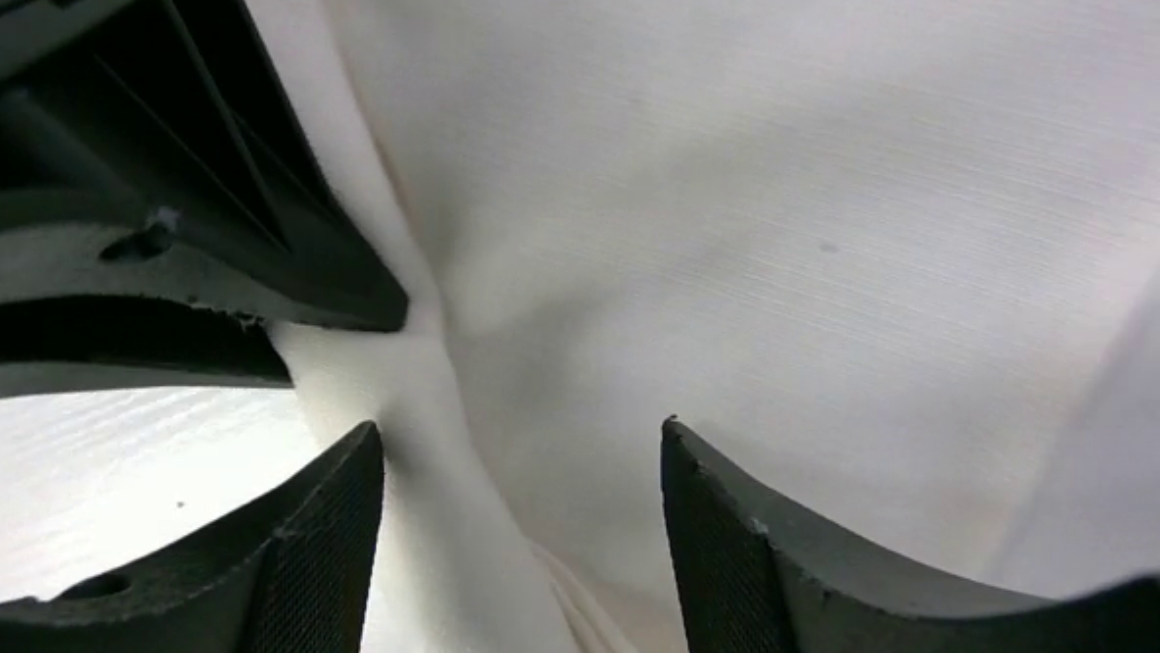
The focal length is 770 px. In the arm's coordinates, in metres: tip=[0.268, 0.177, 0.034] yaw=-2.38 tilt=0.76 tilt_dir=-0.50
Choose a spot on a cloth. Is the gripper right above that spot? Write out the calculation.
Cloth: pixel (771, 153)
Going straight down, the gripper lands at: (552, 408)
Offset right in the picture: about 0.045 m
Offset up in the picture: about 0.055 m
Picture right, in the arm's axes = (cos(yaw), sin(yaw)) = (cos(-2.38), sin(-2.38)) = (-0.724, -0.690)
Picture up, in the arm's axes = (-sin(yaw), cos(yaw)) = (0.690, -0.724)
Move = offset right * picture right + offset up * picture up = 0.045 * (-0.724, -0.690) + 0.055 * (0.690, -0.724) = (0.005, -0.071) m
New position = tip + move = (0.268, 0.177) + (0.005, -0.071) = (0.273, 0.106) m
Distance to move = sqrt(0.005^2 + (-0.071)^2) = 0.071 m
Lined up (within 0.02 m)? 0.071 >= 0.02, so no
